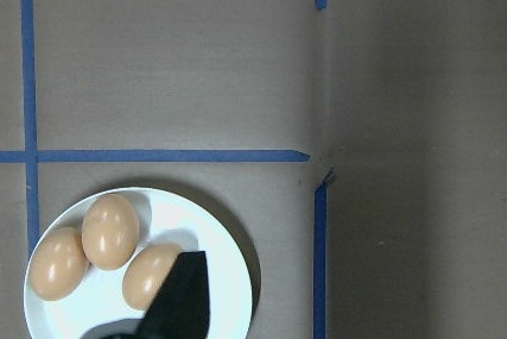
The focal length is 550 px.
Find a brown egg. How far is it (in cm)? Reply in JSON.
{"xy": [58, 265], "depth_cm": 42.5}
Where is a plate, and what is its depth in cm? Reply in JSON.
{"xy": [169, 218], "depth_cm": 45.5}
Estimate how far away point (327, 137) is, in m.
0.456
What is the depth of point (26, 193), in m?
0.459
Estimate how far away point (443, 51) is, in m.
0.452
